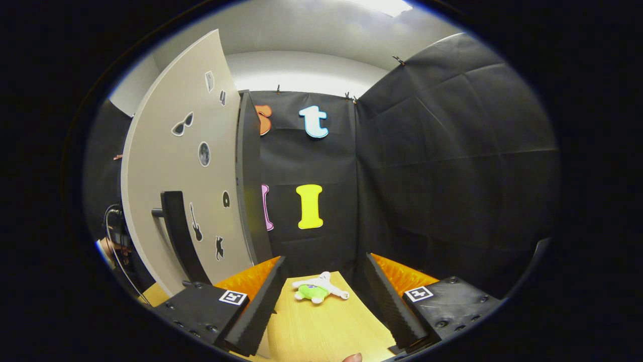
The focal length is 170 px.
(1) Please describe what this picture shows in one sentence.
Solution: A wide-angle view shows a gripper with two black and orange jaws above a light wooden surface holding a white and green toy-like object, with a sticker-covered pale door on the left and colourful letters on a black backdrop behind.
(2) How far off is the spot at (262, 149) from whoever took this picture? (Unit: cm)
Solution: 86.5 cm
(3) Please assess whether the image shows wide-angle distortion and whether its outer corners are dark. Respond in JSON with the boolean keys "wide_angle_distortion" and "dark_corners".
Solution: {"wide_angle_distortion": true, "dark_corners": true}
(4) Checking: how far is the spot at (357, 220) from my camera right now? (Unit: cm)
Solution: 110.7 cm
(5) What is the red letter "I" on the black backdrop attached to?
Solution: The letter "I" is yellow, not red; it is on the black backdrop.
